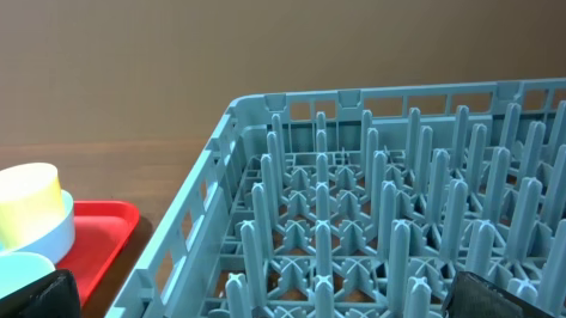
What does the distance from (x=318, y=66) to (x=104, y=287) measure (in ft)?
1.377

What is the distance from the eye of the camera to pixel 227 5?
56.4 centimetres

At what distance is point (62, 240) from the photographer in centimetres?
37.8

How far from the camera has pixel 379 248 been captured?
35.3 cm

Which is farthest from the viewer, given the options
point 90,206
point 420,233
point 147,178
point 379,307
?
point 147,178

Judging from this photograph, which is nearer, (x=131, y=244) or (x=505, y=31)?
(x=131, y=244)

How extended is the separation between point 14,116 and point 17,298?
29.03 inches

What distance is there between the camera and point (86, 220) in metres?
0.448

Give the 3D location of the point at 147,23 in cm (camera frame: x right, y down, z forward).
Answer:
(-20.9, -21.0, 58.1)

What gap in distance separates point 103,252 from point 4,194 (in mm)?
109

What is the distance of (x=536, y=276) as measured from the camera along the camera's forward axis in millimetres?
327

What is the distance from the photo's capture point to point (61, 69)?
2.040 feet

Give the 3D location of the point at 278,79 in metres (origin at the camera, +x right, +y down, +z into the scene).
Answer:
(-0.008, -0.126, 0.610)

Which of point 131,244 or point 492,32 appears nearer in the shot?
point 131,244

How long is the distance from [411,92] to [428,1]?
0.579 feet

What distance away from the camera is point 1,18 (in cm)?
58.9

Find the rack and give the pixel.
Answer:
(388, 231)

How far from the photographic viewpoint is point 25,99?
2.127 feet
